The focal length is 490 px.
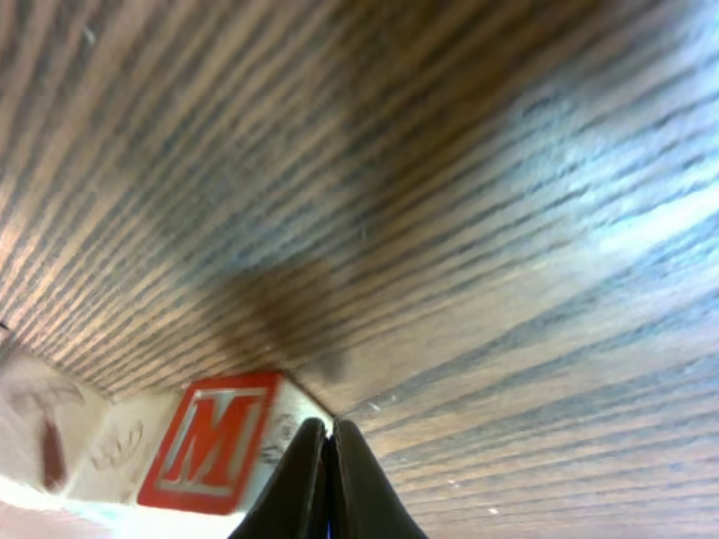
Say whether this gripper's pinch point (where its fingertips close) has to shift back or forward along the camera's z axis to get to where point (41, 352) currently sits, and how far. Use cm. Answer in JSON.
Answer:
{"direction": "forward", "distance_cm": 2.9}

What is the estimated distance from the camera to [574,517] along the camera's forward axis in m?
0.130

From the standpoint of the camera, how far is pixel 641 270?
6.3 centimetres

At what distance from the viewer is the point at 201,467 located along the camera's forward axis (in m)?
0.096

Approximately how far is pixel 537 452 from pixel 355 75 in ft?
0.297

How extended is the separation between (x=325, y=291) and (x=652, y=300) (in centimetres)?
4.6

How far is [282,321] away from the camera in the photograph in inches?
3.49

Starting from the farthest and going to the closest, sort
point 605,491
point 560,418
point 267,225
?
point 605,491
point 560,418
point 267,225

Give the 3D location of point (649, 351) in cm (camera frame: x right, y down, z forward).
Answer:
(4.3, 1.2, 7.5)

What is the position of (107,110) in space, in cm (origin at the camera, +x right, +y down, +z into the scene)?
(-3.3, -2.1, 6.0)

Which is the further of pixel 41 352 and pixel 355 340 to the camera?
pixel 41 352

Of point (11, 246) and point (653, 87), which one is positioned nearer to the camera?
point (653, 87)

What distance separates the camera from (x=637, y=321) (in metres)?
0.071

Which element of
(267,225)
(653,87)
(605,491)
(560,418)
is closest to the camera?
(653,87)

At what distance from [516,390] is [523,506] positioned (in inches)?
2.41

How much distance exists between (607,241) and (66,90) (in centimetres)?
7.0

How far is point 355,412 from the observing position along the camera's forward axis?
0.361 ft

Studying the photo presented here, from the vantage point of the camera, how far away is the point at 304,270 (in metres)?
0.076

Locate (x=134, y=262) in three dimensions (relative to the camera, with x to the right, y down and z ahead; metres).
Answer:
(-0.040, -0.001, 0.084)

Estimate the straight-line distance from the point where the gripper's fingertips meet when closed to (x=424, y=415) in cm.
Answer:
2.3

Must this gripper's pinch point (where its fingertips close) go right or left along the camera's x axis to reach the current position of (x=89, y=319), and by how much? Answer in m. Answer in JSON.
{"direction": "left", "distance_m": 0.053}

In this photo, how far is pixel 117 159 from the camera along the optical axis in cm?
6.6

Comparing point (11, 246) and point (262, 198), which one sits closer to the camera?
point (262, 198)

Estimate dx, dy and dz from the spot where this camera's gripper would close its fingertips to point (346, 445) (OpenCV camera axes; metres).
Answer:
(0.005, -0.006, -0.016)

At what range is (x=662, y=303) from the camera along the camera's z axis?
6.7 centimetres

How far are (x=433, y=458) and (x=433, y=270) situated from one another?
68mm
